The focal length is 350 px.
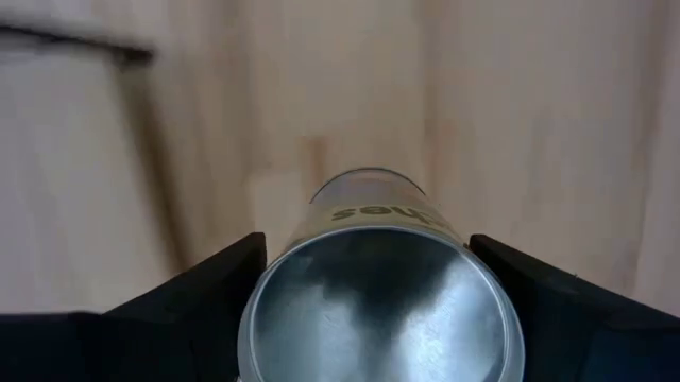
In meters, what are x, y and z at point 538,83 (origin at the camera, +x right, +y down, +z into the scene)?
(0.123, -0.070, 0.215)

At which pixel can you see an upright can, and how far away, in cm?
(379,302), 9.0 cm

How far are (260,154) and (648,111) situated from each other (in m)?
0.26

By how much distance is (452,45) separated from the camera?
215 mm

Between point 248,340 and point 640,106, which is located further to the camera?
point 640,106

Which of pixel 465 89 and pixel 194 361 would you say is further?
pixel 465 89

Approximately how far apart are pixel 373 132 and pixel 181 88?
0.14 m

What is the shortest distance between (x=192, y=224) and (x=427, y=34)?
0.22m

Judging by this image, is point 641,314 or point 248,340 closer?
point 641,314

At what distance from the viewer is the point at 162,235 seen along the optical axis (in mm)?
242

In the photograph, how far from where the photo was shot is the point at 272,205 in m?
0.27

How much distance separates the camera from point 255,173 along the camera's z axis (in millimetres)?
261

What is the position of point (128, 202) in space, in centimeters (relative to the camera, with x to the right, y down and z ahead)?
(-14.8, 0.5, 23.5)

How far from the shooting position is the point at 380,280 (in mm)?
89

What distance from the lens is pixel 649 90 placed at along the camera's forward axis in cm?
20.7

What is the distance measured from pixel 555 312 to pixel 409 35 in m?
0.19

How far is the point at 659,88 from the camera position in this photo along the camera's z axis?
20.6 cm

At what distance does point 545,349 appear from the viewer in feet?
0.24
